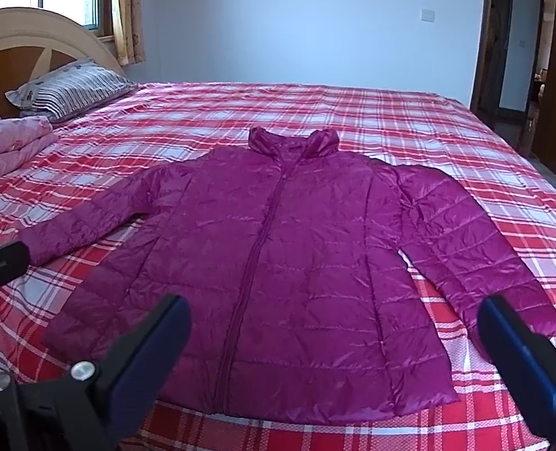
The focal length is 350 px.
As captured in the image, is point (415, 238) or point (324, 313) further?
point (415, 238)

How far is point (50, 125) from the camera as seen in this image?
930mm

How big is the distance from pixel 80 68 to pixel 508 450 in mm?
1937

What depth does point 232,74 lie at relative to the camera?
96.49 inches

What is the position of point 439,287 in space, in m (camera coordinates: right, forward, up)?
(0.193, 0.381, -0.079)

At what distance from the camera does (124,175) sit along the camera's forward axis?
72.3cm

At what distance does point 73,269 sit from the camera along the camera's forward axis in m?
0.448

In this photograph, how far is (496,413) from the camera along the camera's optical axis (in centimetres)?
25.2

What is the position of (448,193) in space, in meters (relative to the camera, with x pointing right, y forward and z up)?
(0.273, 0.505, 0.050)

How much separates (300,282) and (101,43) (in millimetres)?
1979

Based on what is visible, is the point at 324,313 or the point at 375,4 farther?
the point at 375,4

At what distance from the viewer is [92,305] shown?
0.379 meters

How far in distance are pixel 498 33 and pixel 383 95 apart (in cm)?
317.5

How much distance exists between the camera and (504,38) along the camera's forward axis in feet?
9.956

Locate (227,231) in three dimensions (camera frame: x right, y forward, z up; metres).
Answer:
(-0.072, 0.486, -0.010)

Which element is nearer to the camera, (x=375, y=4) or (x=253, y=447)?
(x=253, y=447)

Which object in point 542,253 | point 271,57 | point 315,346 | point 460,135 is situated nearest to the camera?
point 315,346

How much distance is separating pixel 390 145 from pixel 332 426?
718 millimetres

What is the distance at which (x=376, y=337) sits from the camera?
32.8 centimetres

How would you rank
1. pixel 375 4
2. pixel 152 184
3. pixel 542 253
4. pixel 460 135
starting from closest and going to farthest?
1. pixel 542 253
2. pixel 152 184
3. pixel 460 135
4. pixel 375 4

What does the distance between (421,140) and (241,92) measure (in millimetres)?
877

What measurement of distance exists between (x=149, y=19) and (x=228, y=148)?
7.561ft

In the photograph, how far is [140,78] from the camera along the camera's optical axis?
227.5cm
